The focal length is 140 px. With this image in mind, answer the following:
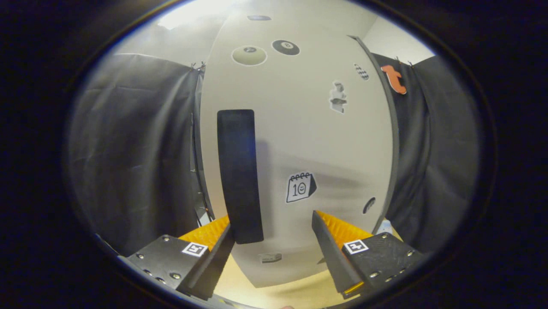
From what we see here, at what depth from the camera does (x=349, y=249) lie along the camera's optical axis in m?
0.065

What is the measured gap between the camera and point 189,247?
0.063m

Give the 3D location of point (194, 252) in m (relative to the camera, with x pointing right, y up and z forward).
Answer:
(-0.054, -0.068, 0.059)

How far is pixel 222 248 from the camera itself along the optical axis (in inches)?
3.21

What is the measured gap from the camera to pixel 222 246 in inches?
3.27

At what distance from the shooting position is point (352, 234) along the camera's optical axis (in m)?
0.088

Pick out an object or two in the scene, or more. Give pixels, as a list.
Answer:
- white cabinet door (299, 142)
- calendar sticker (301, 187)

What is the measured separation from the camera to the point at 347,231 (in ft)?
0.311

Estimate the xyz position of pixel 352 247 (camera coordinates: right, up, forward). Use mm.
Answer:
(51, -67, 66)

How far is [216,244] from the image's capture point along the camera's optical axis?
79mm

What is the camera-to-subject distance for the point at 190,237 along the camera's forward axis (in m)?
0.080
